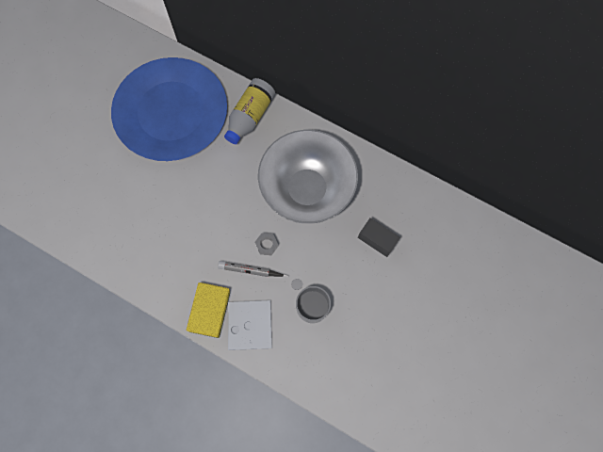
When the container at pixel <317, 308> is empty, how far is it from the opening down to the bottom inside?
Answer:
~38mm
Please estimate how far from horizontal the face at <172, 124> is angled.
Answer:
~0 degrees
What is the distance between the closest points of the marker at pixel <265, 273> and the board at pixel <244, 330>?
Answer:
~45mm
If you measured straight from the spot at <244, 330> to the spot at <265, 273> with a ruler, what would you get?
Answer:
~113mm
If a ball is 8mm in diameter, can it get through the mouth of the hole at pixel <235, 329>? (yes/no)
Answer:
Yes
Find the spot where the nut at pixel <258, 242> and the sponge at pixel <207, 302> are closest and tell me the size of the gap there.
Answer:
~90mm
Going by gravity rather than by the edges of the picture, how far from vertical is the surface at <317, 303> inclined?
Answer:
~90 degrees
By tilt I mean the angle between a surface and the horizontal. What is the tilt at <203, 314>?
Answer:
~0 degrees
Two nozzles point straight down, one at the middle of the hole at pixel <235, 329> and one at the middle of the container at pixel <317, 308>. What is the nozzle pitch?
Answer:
~150mm
